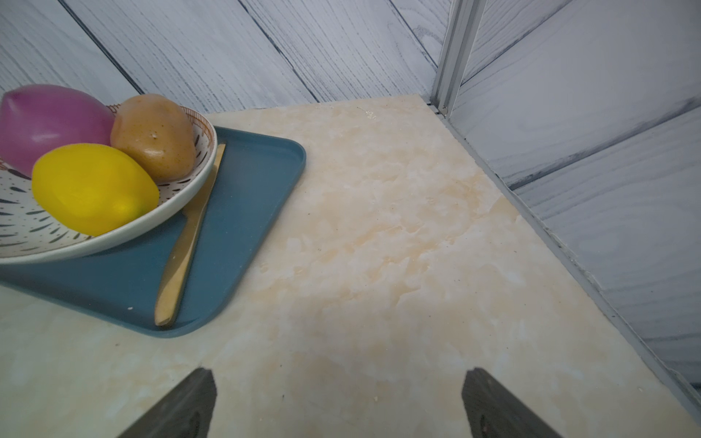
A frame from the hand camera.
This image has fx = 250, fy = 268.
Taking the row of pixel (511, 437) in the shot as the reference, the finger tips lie above it.
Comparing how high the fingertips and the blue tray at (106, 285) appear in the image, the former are lower.
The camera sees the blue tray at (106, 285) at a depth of 7.1 in.
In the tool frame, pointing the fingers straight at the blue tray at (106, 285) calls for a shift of 7.0 in left and 1.1 in down.
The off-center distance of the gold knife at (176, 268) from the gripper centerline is 5.1 in left.
